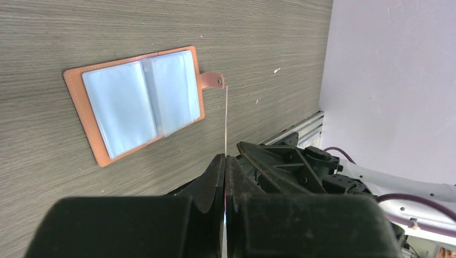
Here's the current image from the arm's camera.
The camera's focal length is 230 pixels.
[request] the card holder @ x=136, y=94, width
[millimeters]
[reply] Around 102 mm
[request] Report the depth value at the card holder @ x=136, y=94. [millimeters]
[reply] Around 259 mm
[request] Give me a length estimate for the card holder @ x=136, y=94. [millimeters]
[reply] Around 158 mm
